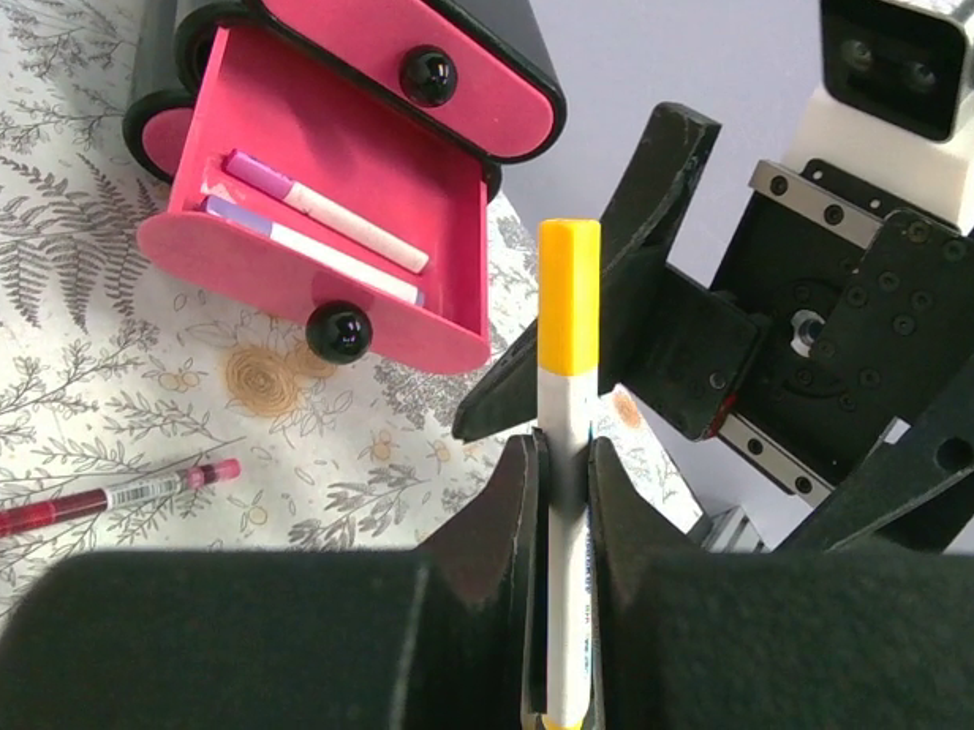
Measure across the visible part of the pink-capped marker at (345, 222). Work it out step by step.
True size: about 11.5 cm
Endpoints: (227, 158), (424, 265)
Apparent size = sqrt((424 - 227)^2 + (265 - 158)^2) = 224 px
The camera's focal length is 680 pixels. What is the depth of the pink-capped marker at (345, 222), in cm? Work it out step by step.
Depth = focal length * true size / apparent size = 680 * 11.5 / 224 = 34.9 cm
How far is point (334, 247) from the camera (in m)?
0.363
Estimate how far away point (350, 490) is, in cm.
36.9
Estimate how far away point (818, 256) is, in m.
0.211
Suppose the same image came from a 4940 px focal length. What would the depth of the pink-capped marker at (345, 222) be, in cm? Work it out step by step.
Depth = focal length * true size / apparent size = 4940 * 11.5 / 224 = 253.6 cm
